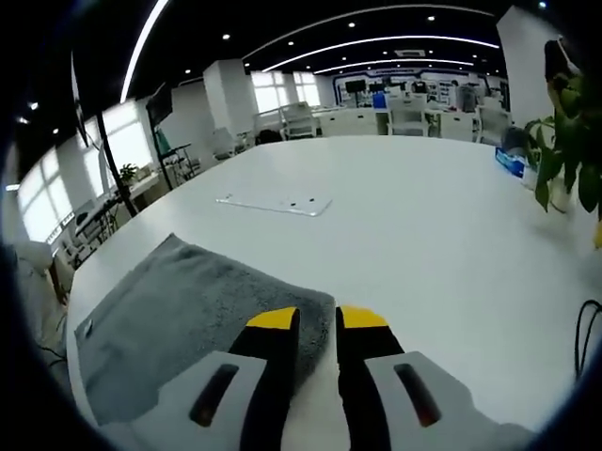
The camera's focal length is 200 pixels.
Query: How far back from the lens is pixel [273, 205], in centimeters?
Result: 36.2 cm
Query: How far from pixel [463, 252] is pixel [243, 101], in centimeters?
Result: 488.2 cm
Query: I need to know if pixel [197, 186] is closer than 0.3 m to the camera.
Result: no
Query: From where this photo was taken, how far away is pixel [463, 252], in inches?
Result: 6.9 in
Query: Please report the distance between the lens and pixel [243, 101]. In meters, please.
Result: 3.814 m
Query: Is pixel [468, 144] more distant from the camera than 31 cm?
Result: yes
